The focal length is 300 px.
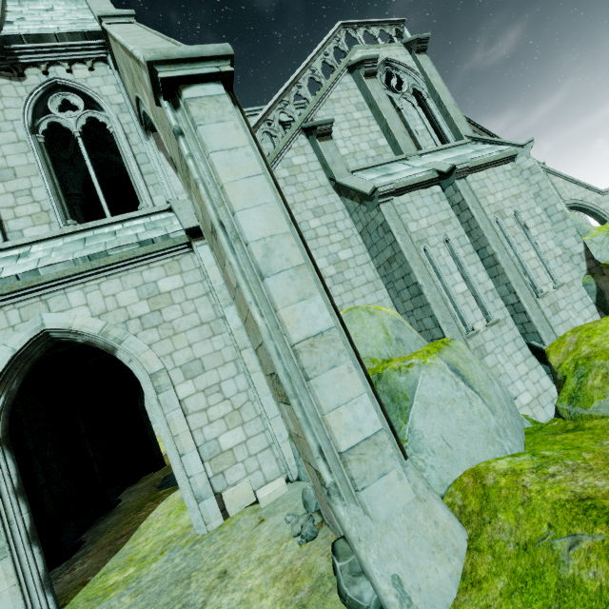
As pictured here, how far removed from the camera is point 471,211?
31.7ft

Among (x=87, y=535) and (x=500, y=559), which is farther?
(x=87, y=535)

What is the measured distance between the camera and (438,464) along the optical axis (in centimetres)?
340

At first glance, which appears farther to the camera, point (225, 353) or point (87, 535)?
point (87, 535)

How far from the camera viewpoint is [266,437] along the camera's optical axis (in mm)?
6586

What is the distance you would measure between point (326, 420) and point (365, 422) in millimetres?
383

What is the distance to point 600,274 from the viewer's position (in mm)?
10758

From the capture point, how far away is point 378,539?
2.61 metres

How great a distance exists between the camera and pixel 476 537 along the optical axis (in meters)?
2.55

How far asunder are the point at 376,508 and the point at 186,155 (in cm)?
400

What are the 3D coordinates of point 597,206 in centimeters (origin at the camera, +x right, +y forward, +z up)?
(1838, 1912, 613)

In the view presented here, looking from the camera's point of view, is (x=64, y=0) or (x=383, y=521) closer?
(x=383, y=521)

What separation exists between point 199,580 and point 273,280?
4.58 metres

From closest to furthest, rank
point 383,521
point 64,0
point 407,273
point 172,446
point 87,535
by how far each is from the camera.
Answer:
1. point 383,521
2. point 172,446
3. point 407,273
4. point 87,535
5. point 64,0

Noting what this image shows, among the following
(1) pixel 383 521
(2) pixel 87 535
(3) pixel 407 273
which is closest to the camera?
(1) pixel 383 521

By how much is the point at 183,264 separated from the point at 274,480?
516 cm

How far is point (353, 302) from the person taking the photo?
9.51m

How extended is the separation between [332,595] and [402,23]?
1905cm

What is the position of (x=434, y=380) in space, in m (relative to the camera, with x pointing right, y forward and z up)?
(1.58, 3.70, -0.92)

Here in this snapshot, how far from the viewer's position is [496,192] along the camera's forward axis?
11000 millimetres

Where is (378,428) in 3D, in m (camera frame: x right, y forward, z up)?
(0.70, 2.91, -1.19)

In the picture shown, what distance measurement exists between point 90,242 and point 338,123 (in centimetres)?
918

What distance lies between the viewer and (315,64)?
38.1ft
